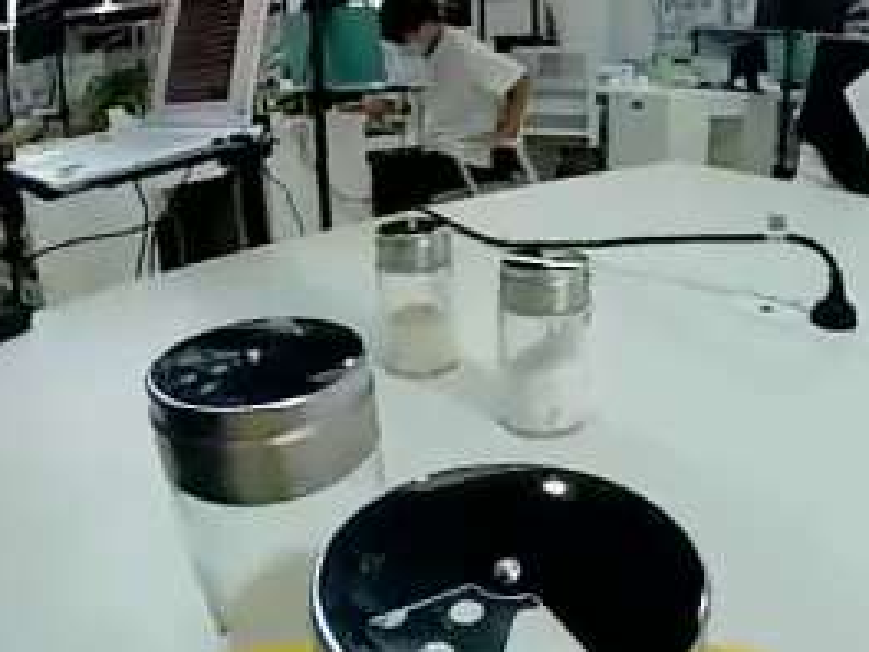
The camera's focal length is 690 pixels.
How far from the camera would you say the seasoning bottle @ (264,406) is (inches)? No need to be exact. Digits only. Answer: 5
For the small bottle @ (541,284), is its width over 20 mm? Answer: Yes.
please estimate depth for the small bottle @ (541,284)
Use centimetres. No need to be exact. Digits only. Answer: 32
